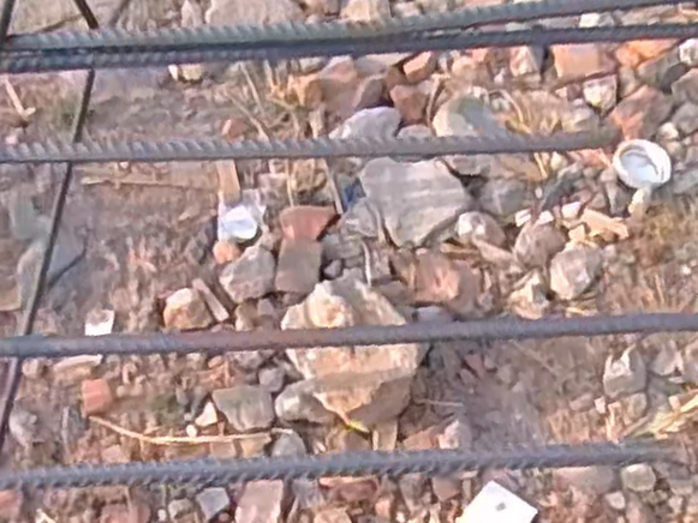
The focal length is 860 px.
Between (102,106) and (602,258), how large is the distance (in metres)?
0.39

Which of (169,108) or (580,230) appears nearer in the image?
(580,230)

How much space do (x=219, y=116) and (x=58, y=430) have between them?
0.25 meters

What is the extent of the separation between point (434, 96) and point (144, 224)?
234 millimetres

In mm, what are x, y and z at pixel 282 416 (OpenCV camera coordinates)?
(-42, 100, 557)

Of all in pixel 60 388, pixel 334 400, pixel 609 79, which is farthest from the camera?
pixel 609 79

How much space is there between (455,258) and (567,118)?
5.48 inches

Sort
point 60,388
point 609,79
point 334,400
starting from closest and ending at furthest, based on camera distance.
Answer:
point 334,400 → point 60,388 → point 609,79

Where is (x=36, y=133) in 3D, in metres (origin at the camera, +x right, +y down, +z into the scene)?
(-0.234, -0.096, 0.662)

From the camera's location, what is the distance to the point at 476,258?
60.2cm

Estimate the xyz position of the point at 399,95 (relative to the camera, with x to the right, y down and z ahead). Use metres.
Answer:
(0.039, -0.126, 0.648)

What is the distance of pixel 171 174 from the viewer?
25.27 inches

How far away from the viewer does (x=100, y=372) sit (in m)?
0.59

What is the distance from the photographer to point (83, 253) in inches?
24.42

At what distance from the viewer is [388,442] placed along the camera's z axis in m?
0.55

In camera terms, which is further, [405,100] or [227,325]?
[405,100]

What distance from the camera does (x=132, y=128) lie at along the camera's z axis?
658 mm

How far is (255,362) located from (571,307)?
218 mm

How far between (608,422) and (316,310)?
0.665 feet

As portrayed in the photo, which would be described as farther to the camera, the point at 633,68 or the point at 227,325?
the point at 633,68

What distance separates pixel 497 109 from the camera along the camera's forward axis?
0.64 m

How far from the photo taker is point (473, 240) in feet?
1.98

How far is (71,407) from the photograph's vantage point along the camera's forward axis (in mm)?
578
